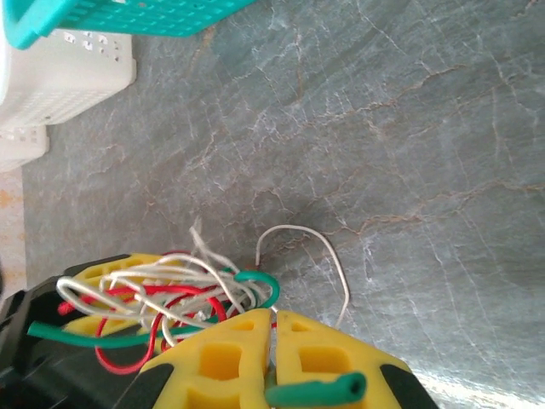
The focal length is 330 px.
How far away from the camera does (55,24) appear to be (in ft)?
0.492

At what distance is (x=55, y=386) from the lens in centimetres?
14.5

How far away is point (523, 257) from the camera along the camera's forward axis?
0.398 feet

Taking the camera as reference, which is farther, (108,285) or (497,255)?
(108,285)

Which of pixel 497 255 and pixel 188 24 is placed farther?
pixel 188 24

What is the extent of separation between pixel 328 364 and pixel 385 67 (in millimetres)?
133

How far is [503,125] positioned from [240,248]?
0.515 feet

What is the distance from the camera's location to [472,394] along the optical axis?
13.3 cm

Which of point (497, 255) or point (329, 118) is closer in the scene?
point (497, 255)

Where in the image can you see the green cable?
(319,391)

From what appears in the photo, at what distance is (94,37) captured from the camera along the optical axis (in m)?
0.264

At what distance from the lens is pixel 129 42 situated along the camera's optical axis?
295 mm

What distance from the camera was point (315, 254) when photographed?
182 mm

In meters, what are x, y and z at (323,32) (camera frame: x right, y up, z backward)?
(0.025, 0.090, -0.175)

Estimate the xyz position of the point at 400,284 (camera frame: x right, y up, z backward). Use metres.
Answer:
(0.057, -0.038, -0.152)

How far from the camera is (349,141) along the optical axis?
167 mm

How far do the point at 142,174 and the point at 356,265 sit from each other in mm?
220

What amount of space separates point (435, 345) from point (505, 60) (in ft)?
0.386
